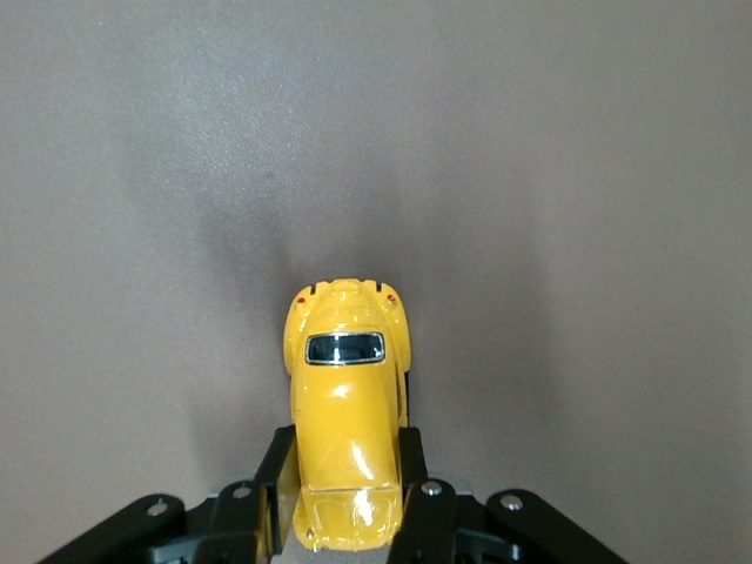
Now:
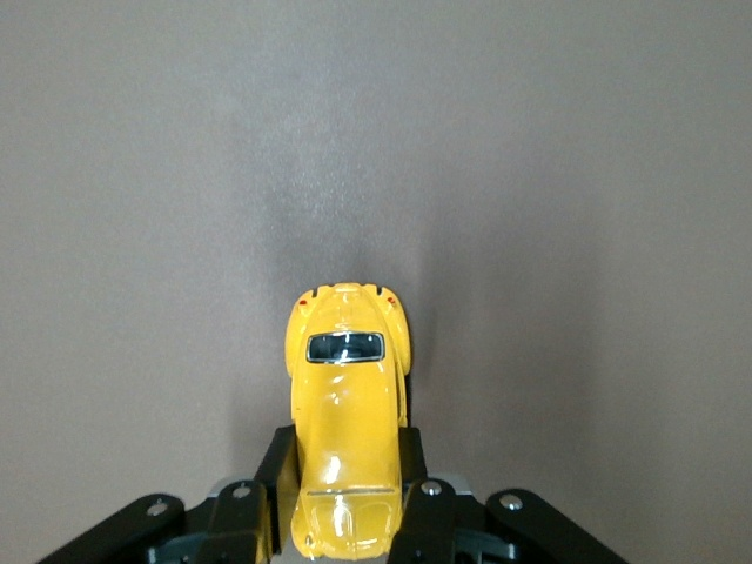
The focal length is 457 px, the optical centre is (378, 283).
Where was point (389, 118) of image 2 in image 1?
out of view
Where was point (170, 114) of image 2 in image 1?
out of view
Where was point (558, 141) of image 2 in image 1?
out of view
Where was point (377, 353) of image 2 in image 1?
moved
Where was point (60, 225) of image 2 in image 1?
out of view
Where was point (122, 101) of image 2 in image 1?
out of view
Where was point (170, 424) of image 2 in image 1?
[87, 43]
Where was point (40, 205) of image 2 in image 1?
out of view
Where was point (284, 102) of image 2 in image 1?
out of view
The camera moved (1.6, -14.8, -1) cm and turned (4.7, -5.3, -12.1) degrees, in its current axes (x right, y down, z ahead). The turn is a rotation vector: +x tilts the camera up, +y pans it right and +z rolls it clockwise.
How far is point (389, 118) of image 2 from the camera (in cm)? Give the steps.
Same point in image 1: out of view, so can't triangulate
Depth ≈ 17.7 cm
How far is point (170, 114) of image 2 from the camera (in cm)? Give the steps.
Same point in image 1: out of view, so can't triangulate
Depth ≈ 17.7 cm
